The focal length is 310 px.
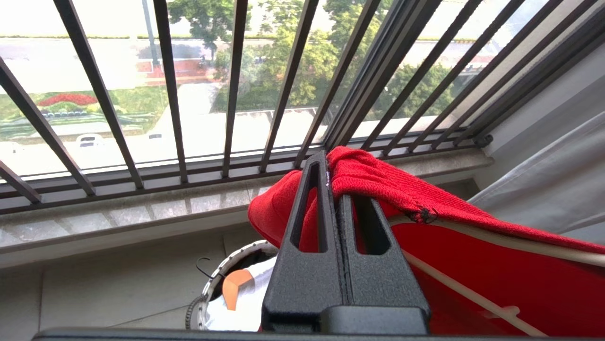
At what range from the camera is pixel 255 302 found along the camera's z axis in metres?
0.87
